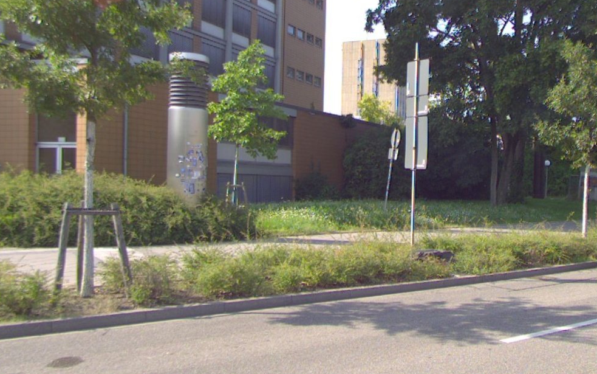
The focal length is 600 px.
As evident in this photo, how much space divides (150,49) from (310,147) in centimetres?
2376

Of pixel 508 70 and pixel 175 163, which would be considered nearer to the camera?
pixel 175 163

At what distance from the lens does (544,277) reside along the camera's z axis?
421 inches

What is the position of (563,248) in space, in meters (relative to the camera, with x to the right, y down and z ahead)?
(5.63, 1.26, 12.35)

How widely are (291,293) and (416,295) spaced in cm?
194

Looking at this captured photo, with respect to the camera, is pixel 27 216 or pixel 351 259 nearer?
pixel 351 259

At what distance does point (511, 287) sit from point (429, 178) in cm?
2855

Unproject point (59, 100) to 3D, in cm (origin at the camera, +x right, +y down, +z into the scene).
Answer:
(-288, -101, 764)

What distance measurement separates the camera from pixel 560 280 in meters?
10.4

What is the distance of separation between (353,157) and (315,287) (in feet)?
83.4

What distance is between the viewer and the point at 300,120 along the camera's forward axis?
101ft

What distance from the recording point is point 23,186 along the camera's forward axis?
13.5 m

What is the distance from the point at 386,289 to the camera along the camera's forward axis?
30.1 ft

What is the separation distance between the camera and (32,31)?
23.5ft

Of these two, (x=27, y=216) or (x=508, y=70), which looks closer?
(x=27, y=216)

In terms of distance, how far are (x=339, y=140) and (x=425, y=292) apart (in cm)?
2527

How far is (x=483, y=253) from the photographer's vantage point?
11.3 m

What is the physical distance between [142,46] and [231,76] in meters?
10.4

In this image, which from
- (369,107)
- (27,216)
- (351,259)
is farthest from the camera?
(369,107)

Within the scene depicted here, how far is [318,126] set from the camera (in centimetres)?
3212

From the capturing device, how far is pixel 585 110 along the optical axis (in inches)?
531

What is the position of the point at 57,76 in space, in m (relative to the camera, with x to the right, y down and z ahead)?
(-2.83, -1.26, 7.46)

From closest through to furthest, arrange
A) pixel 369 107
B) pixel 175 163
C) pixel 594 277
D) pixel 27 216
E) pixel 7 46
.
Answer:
pixel 7 46, pixel 594 277, pixel 27 216, pixel 175 163, pixel 369 107
